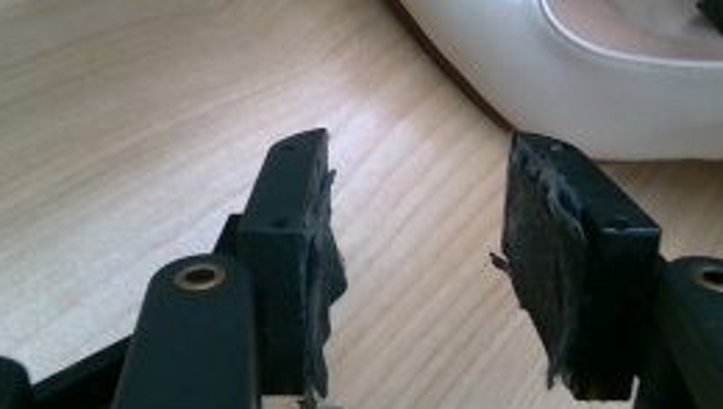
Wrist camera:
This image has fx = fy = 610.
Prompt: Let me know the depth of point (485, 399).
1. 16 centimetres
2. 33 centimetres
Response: 1

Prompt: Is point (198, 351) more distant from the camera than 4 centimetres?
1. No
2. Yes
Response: 2

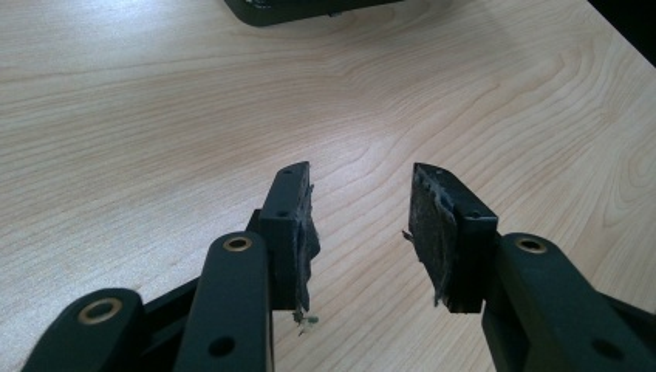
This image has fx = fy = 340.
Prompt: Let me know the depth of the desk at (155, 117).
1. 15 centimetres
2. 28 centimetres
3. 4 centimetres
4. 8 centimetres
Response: 1

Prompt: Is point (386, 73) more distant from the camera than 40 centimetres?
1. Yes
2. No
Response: 2

